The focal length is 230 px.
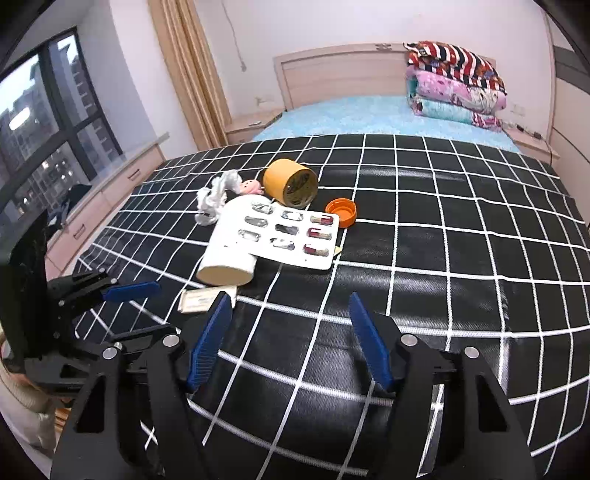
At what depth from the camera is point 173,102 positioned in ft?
4.464

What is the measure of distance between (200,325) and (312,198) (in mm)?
197

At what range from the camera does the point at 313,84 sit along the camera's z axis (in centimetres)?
154.2

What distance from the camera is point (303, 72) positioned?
1.483 m

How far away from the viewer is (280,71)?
1529 mm

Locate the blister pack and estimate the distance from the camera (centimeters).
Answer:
(291, 236), 20.0 centimeters

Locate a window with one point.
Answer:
(44, 129)

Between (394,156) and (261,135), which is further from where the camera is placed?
(261,135)

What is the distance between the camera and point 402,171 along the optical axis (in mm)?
251

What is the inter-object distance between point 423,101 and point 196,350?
150.1 cm

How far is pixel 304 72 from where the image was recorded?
1.478m

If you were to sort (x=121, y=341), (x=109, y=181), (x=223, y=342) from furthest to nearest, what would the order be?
(x=109, y=181) → (x=223, y=342) → (x=121, y=341)

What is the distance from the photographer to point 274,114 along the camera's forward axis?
5.662 feet

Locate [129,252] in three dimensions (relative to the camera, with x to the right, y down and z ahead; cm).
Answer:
(-25.9, 1.6, 28.8)

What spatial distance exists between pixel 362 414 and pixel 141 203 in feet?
1.650

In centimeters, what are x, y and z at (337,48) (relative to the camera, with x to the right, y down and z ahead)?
(33.0, -145.7, 123.0)

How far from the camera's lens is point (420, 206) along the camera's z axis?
20.7 centimetres

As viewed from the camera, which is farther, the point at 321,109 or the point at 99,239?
the point at 321,109

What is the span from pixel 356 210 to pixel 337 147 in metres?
0.149
